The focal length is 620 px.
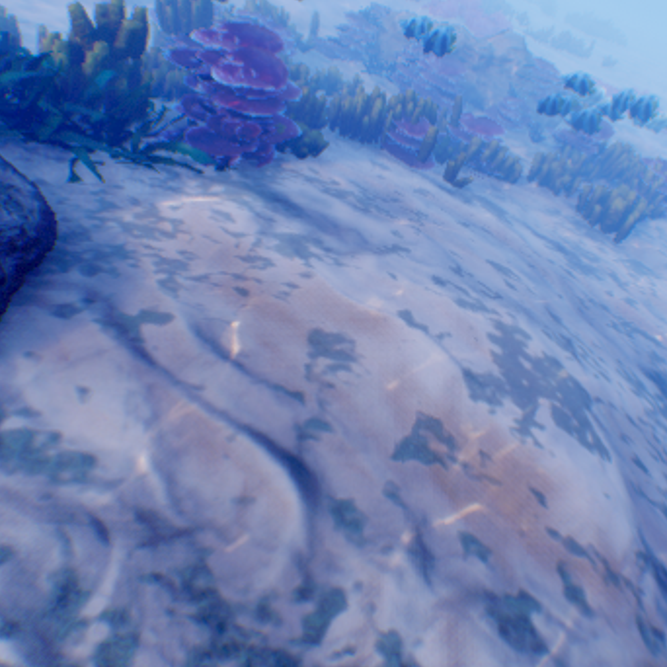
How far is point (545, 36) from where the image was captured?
2549 cm

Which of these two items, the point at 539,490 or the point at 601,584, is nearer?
the point at 601,584

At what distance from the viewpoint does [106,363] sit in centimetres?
354

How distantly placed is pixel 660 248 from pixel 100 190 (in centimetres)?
1020

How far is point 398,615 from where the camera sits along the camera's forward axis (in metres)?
2.83

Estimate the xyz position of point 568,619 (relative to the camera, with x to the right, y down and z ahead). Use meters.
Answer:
(1.20, 1.43, 3.16)

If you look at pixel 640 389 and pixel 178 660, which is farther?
pixel 640 389

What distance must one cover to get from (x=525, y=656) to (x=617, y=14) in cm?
6522

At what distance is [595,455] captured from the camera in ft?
14.4

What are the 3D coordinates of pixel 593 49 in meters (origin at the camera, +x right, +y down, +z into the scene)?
(13.19, -14.37, 28.91)

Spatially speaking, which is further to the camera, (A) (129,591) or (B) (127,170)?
(B) (127,170)

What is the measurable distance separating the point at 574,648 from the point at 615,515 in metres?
1.17

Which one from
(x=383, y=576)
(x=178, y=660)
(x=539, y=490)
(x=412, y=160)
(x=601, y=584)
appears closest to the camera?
(x=178, y=660)

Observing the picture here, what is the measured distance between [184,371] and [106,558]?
1102 mm

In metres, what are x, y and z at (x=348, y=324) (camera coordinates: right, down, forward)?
(0.13, -0.08, 4.31)

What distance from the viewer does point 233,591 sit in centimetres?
275

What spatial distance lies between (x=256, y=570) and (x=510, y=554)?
1320 millimetres

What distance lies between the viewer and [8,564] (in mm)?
2679

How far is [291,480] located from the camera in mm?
3219

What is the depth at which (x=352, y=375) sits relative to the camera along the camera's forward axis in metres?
3.91

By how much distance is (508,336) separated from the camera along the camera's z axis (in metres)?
5.05

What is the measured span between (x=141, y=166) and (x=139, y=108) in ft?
2.84

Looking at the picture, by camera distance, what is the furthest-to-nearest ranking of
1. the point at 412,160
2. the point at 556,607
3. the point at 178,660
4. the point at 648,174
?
the point at 648,174, the point at 412,160, the point at 556,607, the point at 178,660
